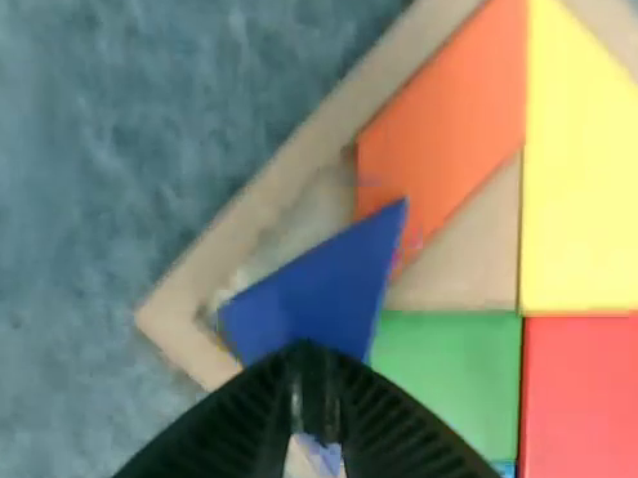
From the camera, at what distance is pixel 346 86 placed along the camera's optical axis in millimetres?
120

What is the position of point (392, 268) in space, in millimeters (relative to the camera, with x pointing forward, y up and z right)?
(124, -6, 16)

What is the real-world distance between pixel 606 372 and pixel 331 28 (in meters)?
0.096

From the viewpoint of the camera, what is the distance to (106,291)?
0.447 ft

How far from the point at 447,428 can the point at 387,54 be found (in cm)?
7.3

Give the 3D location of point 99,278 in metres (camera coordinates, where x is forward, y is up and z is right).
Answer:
(0.136, -0.009, -0.050)

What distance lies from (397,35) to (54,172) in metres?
0.080

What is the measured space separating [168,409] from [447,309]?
7.0cm

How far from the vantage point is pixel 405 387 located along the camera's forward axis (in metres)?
0.126

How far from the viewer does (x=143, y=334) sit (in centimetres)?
13.7

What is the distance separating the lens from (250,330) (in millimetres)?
125

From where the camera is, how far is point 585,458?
5.01 inches

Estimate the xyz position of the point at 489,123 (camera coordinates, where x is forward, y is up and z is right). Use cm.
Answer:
(11.9, 2.4, 3.5)

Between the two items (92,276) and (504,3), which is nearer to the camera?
(504,3)

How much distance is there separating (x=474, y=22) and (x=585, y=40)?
23 mm

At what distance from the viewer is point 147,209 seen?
133 mm

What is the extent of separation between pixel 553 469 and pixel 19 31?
0.151 metres

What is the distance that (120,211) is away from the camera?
0.438 ft

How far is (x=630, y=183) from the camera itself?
0.119 metres
